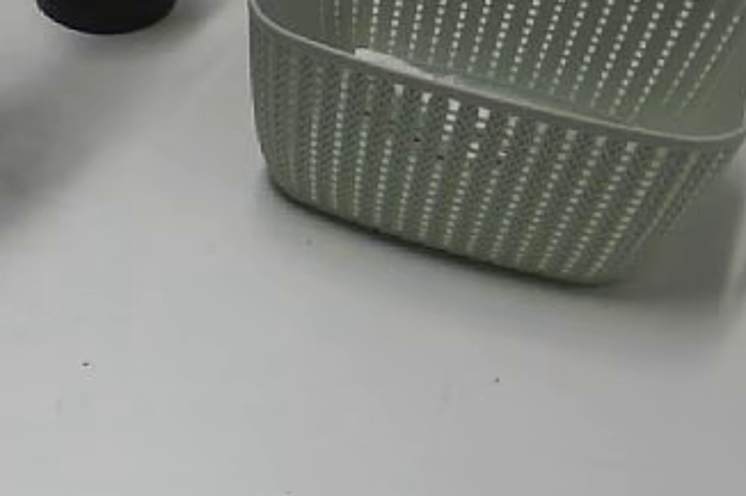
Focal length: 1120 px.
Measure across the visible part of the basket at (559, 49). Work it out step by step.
Actual size ≈ 19.0 cm
Edge pixels: (250, 12), (737, 145)
Apparent size = √((737 - 250)² + (145 - 12)²) = 505 px
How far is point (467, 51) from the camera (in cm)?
56.1
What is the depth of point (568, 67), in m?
0.547
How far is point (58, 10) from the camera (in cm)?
59.2
